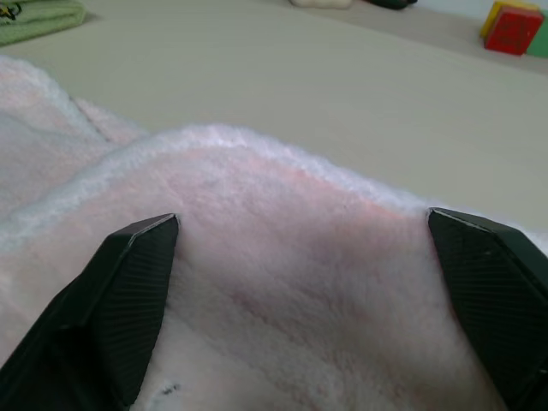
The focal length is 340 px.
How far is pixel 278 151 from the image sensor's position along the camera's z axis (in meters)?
0.11

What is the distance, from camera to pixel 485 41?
39.0cm

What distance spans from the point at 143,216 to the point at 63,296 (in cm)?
4.4

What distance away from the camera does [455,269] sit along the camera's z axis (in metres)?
0.08

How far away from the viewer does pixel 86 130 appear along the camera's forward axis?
155mm

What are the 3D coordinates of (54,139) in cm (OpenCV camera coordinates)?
(-8.9, -2.7, 13.9)

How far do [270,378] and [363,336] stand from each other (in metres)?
0.03

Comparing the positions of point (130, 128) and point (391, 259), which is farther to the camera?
point (130, 128)

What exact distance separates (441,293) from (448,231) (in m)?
0.02

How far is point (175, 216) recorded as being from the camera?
98mm

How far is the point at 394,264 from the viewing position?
3.74 inches

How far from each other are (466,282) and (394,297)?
18mm

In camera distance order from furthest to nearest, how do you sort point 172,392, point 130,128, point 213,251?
point 130,128
point 213,251
point 172,392

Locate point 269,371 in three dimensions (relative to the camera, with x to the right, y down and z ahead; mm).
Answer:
(0, 40, 80)

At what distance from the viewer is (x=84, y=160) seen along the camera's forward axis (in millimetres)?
121

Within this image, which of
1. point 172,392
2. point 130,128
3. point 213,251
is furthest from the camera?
point 130,128

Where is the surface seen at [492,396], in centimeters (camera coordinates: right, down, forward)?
(4.8, 4.2, 7.2)

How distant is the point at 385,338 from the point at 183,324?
0.168 ft

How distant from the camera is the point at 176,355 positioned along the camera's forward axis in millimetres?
82

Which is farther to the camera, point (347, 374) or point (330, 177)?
point (330, 177)

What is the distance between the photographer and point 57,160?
0.399ft

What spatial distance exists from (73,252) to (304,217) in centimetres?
6.6

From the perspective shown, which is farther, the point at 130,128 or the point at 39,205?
the point at 130,128
